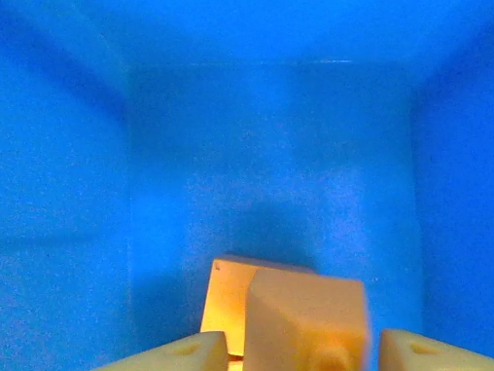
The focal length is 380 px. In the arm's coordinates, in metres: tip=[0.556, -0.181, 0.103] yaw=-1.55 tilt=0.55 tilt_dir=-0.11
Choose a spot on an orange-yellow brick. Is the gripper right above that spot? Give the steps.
Orange-yellow brick: pixel (306, 358)
Spot straight below the gripper: (301, 351)
Gap right in the image ≈ 0.000 m
Gap up in the image ≈ 0.002 m
Image right, in the arm's axes = (cos(yaw), sin(yaw)) = (cos(-1.55), sin(-1.55)) = (0.021, -1.000)
Image up, in the arm's axes = (-sin(yaw), cos(yaw)) = (1.000, 0.021)
Move = gap right · image right + gap up · image up = 0.000 · (0.021, -1.000) + 0.002 · (1.000, 0.021) = (0.002, 0.000) m
Goal = tip + move = (0.556, -0.181) + (0.002, 0.000) = (0.558, -0.181) m
Distance to move = √(0.002² + 0.000²) = 0.002 m
Lined up (within 0.02 m)? 0.002 < 0.02, so yes
